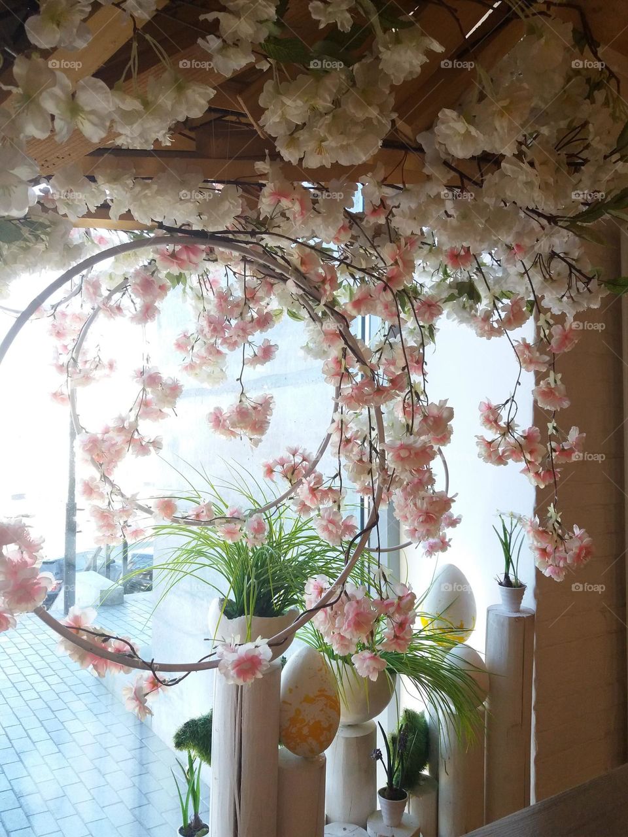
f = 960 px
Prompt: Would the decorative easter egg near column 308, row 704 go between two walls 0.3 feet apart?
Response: No.

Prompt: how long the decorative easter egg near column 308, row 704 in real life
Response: 0.9 feet.

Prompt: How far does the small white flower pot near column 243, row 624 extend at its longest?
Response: 0.7 feet.

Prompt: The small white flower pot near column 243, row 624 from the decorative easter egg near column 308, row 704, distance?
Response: 0.9 feet.

